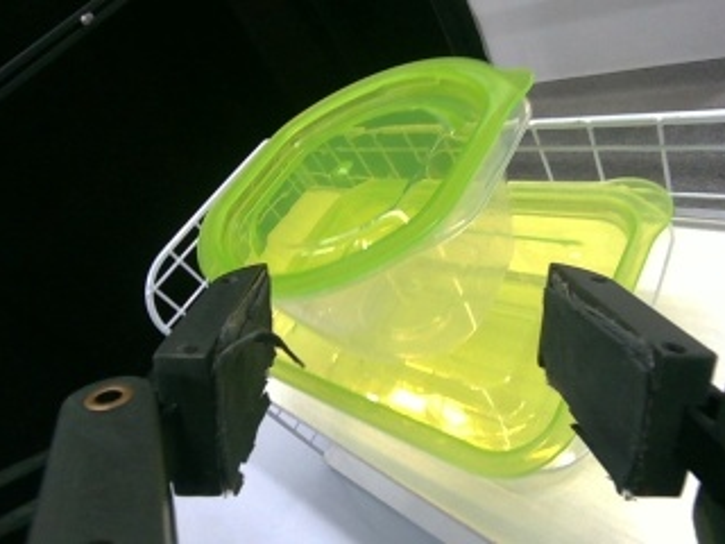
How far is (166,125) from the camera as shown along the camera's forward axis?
45.64 inches

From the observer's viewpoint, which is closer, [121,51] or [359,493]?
[359,493]

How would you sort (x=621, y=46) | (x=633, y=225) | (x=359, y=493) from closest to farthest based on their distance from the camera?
1. (x=633, y=225)
2. (x=359, y=493)
3. (x=621, y=46)

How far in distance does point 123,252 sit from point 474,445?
3.903 feet

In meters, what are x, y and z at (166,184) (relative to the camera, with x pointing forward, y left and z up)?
(1.194, 0.474, 0.211)

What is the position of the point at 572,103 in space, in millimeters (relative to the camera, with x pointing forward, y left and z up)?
(1743, -747, 602)

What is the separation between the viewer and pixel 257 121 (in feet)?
4.36

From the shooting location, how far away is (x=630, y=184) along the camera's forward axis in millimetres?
167

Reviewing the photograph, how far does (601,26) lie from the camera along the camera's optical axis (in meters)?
1.55

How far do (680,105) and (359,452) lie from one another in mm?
1685

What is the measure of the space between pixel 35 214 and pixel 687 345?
47.32 inches

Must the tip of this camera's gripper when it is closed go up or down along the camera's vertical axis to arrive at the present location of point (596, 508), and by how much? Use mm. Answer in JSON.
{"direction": "down", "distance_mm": 68}

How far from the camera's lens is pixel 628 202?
0.16 m

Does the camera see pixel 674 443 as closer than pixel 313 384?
Yes

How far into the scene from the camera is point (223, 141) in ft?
4.17

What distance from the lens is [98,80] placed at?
1.03 m

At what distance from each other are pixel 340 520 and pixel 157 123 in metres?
1.02

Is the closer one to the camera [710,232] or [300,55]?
[710,232]

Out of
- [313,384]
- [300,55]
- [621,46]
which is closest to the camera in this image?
[313,384]

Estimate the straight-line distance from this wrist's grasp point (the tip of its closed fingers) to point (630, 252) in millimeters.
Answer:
84

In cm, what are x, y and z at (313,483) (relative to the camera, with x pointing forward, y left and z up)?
(45.3, 4.5, -19.5)

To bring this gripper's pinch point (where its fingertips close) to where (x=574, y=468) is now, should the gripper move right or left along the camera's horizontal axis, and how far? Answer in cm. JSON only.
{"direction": "right", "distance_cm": 6.1}

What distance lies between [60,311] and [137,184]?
13.13 inches

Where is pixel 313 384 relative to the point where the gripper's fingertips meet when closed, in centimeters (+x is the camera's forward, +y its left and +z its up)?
(6.7, 2.7, -3.4)

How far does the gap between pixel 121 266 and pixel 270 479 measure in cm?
86.8

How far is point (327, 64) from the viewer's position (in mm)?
1421

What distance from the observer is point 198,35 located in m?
1.16
